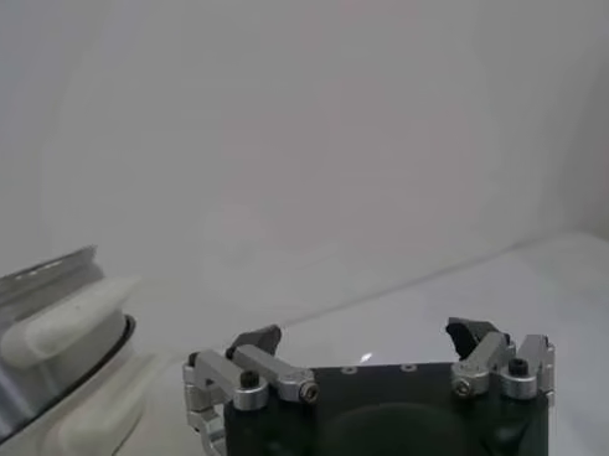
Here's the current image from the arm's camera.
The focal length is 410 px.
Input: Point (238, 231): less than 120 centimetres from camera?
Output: Yes
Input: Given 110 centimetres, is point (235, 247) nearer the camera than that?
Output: Yes
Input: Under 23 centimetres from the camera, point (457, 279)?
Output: No
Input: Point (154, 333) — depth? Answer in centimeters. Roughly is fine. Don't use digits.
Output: Sixty-six centimetres
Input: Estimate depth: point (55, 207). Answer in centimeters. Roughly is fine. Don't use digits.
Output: Sixty-one centimetres
